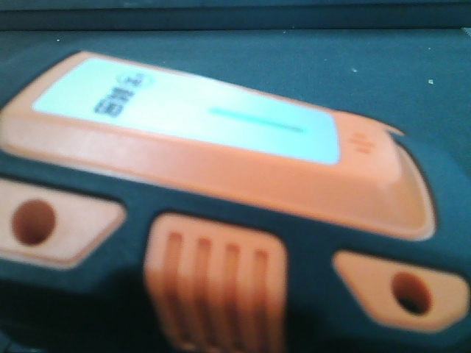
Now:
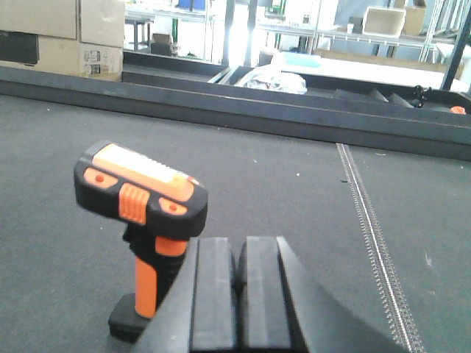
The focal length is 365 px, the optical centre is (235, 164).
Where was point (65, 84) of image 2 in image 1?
out of view
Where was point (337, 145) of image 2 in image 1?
[465, 30]
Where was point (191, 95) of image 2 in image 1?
out of view
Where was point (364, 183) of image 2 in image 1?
out of view
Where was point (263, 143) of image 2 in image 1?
[356, 42]
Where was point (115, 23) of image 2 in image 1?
out of view
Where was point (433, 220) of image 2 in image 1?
out of view
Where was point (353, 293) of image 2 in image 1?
out of view
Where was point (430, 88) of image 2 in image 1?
out of view
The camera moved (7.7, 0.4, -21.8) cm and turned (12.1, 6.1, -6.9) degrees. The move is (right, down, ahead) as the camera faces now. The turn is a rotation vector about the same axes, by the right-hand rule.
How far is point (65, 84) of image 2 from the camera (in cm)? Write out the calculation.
Same point in image 1: out of view, so can't triangulate
Depth ≈ 93.0 cm
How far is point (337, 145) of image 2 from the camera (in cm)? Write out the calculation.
Same point in image 1: (465, 30)
Lens distortion: small
Without the rotation = (465, 30) rotated by (-12.1, -6.1, 6.9) degrees = (414, 140)
Disparity in x = 414 − 337 = 77 px
Pixels from centre = 414 − 235 = 179 px
Depth = (focal length × move right − pixels from centre × move ahead) ÷ disparity = (365 × 7.7 − 179 × (-21.8)) ÷ 77 = (2810.5 − (-3902.2)) ÷ 77 = 6712.7 ÷ 77 = 87.2 cm
